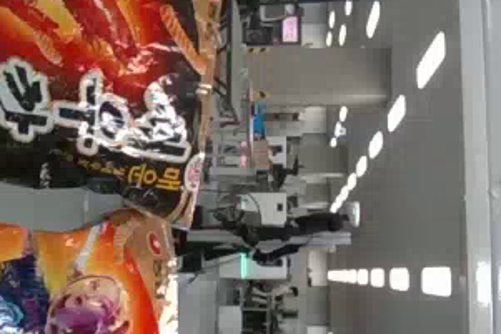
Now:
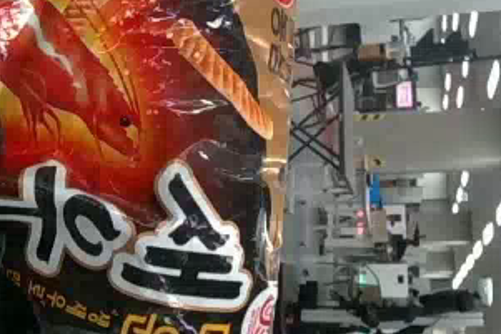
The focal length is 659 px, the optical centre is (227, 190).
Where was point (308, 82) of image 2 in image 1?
hidden
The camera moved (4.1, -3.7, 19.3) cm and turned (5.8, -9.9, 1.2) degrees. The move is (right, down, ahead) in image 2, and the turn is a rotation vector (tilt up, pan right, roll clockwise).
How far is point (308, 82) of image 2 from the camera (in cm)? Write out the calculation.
Same point in image 1: hidden, so can't triangulate
Depth by eye ~ 469.5 cm
